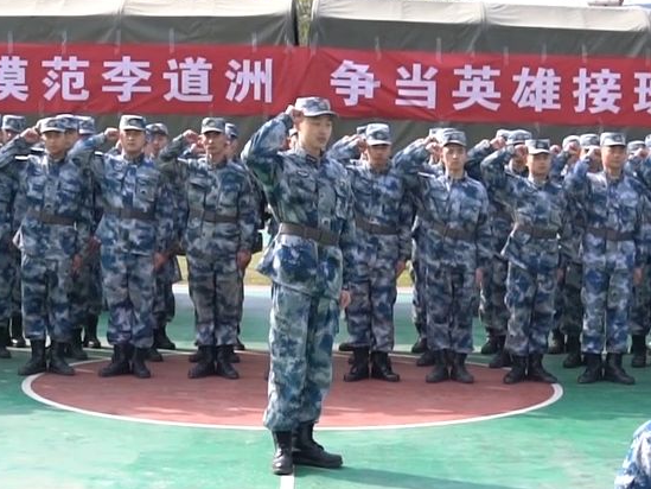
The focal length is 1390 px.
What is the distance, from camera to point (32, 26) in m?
12.5

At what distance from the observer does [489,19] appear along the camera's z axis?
12.7 metres

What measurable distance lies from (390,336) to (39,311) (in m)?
2.56

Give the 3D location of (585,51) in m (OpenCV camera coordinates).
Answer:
(2.35, -1.74, 12.71)

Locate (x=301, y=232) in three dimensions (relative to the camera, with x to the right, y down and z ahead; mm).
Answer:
(-119, -61, 6949)

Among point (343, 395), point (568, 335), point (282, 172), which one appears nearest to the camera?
point (282, 172)

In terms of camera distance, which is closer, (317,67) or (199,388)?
(199,388)

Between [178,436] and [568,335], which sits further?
[568,335]

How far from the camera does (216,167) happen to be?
10172 millimetres

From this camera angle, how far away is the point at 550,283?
9.99 meters

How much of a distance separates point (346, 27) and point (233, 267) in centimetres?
336

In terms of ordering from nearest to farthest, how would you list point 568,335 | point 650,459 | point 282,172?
point 650,459 < point 282,172 < point 568,335

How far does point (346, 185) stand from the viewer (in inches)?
282

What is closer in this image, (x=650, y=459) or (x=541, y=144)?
(x=650, y=459)

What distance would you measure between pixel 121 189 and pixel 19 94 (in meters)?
2.96

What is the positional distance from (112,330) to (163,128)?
7.07 ft

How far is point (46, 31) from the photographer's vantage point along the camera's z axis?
12.5 m

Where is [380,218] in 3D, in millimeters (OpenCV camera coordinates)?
(398, -184, 10157)

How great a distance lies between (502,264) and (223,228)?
226 centimetres

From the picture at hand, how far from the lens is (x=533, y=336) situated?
32.9 ft

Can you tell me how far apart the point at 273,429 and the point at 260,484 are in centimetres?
36

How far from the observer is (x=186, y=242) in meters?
10.3

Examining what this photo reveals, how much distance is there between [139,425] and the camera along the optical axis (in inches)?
319
